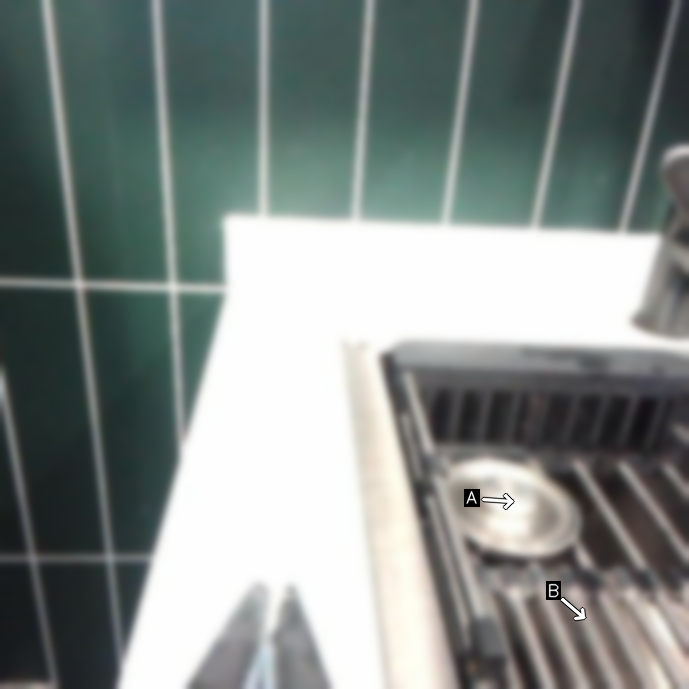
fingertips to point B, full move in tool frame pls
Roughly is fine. 5 in right, 8 in down and 6 in forward
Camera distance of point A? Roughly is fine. 15 in
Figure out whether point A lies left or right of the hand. Right
